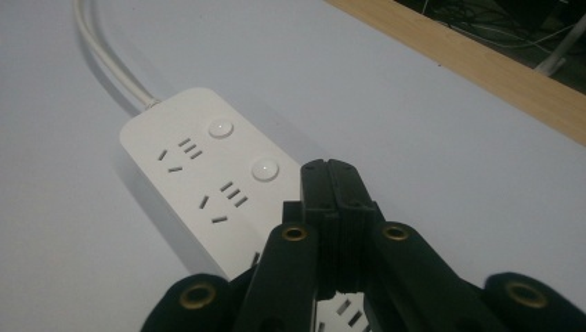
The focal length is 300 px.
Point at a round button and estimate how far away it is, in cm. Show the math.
Pixel: (266, 169)
Edges: (252, 170), (278, 170)
Size in the image = 278 − 252 = 26 px
Real size ≈ 1.4 cm
Distance from the camera = focal length × real size ÷ size in the image = 300 × 1.4 ÷ 26 = 16.2 cm
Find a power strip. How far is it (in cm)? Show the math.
Pixel: (223, 176)
Edges: (172, 209), (259, 132)
Size in the image = √((259 − 172)² + (209 − 132)²) = 116 px
Real size ≈ 6.5 cm
Distance from the camera = focal length × real size ÷ size in the image = 300 × 6.5 ÷ 116 = 16.8 cm
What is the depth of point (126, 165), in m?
0.20
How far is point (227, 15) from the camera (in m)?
0.31
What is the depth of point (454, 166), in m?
0.21
